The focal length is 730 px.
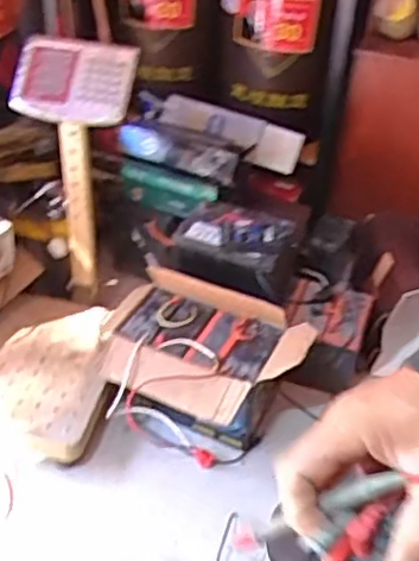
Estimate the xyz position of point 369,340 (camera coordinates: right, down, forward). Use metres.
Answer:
(0.349, 0.131, 1.626)

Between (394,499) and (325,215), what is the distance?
1.641m

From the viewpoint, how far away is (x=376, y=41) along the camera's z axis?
5.828 feet

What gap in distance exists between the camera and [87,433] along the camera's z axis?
56.14 inches

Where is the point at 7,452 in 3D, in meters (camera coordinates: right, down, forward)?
(-0.402, 0.342, 1.433)

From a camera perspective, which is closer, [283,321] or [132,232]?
[283,321]

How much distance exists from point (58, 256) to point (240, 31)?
70.3 centimetres

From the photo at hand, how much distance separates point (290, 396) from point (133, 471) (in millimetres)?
382

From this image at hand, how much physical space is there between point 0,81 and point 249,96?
631 mm

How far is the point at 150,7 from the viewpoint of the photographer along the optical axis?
1.826 meters

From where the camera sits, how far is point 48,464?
1.447 m

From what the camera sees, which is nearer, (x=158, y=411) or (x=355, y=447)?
(x=355, y=447)

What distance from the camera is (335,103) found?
6.155ft

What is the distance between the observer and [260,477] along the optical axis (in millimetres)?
1474

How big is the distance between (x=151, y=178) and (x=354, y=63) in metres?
0.570

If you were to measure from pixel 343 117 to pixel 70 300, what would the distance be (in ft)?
2.751

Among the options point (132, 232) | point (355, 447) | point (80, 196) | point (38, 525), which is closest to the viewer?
point (355, 447)

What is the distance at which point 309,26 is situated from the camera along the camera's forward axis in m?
1.737

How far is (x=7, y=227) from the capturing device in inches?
59.98

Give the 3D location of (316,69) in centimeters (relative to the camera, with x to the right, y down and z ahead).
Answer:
(26.4, -52.3, 182.3)

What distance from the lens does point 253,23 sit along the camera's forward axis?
1771mm

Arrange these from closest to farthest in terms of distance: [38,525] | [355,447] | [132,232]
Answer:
[355,447], [38,525], [132,232]

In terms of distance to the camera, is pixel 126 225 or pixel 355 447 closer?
pixel 355 447
